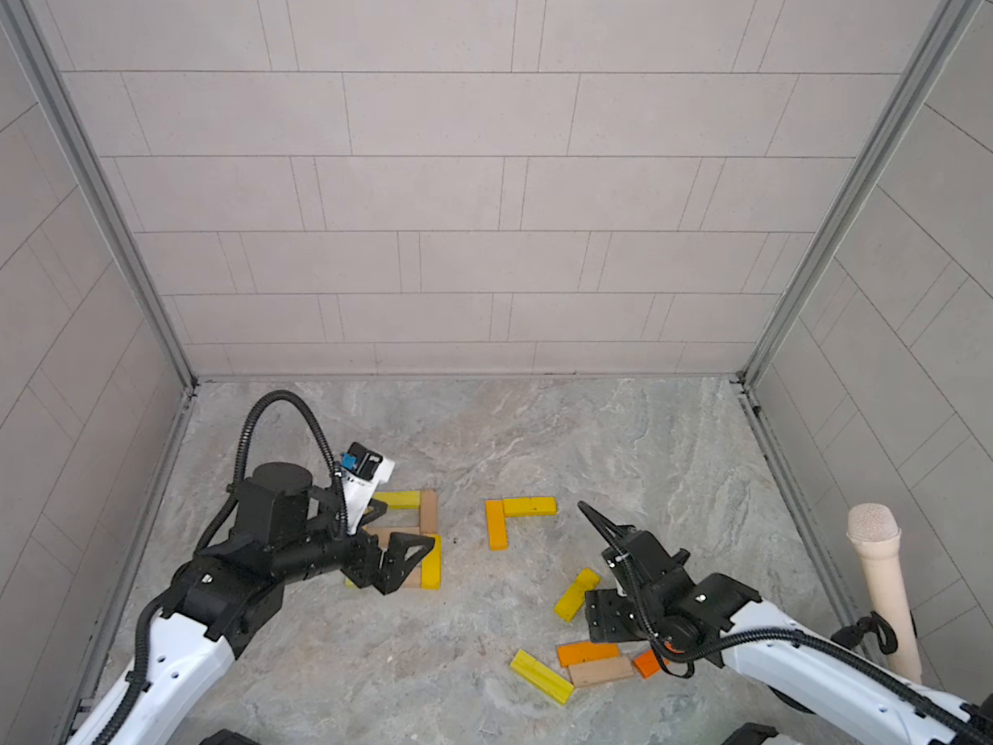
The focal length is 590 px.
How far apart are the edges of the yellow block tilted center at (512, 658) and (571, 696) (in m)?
0.093
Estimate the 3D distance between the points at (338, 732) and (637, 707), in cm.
41.4
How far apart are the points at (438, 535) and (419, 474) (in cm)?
13.1
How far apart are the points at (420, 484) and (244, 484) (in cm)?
54.5
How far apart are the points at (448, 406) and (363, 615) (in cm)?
44.9
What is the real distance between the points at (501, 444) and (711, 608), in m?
0.580
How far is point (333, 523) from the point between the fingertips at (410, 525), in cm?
11.7
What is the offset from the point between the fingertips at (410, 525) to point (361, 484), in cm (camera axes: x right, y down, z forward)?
-4.6, -5.9, -9.6
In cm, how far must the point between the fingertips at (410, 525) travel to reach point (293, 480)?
20.1
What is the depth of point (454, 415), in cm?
117.2
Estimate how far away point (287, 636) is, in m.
0.889
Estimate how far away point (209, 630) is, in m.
0.487
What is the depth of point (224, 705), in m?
0.827
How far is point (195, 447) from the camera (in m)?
1.110
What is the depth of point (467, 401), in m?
1.197
